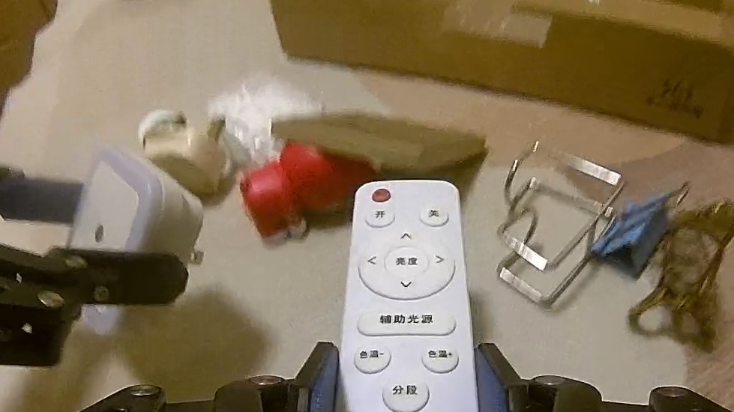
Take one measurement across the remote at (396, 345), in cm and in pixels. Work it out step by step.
Actual span ~ 3.2 cm
Endpoints: (339, 345), (474, 345)
Apparent span = 474 - 339 = 135 px
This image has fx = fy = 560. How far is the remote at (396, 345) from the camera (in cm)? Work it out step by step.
Distance from the camera = focal length * actual span / apparent span = 560 * 3.2 / 135 = 13.3 cm
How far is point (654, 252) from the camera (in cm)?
24.6
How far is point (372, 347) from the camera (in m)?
0.13
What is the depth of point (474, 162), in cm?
31.0
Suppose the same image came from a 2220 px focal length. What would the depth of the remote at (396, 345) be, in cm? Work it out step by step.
Distance from the camera = focal length * actual span / apparent span = 2220 * 3.2 / 135 = 52.6 cm
